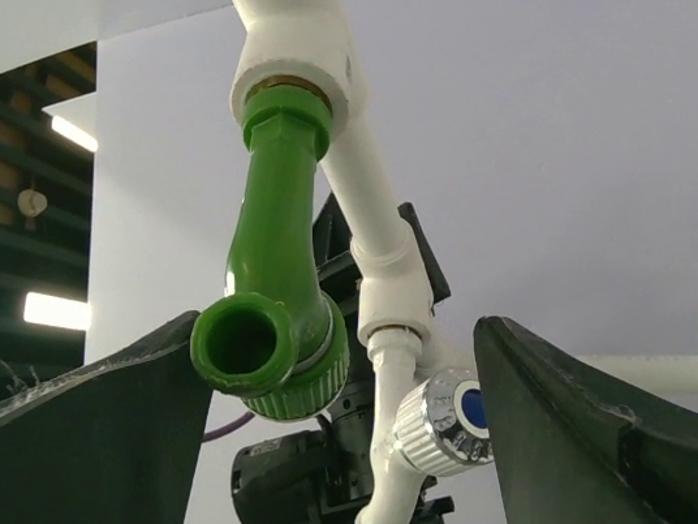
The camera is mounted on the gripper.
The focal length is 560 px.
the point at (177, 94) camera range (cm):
83
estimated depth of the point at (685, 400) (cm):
54
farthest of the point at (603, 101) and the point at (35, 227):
point at (35, 227)
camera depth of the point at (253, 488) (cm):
34
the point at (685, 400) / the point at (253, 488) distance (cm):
44
